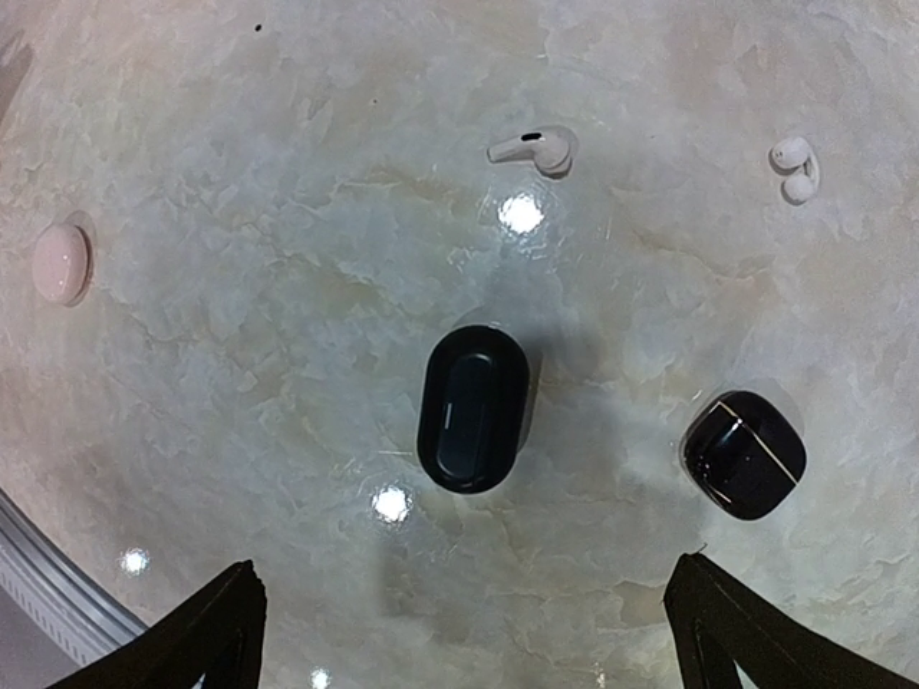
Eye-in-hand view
In the left-right direction, the white earbud seen at (793, 154) is displaced from the claw by 13.6 cm to the right.
The gripper's remaining advance to be level with the white earbud seen at (793, 154) is 11.4 cm.
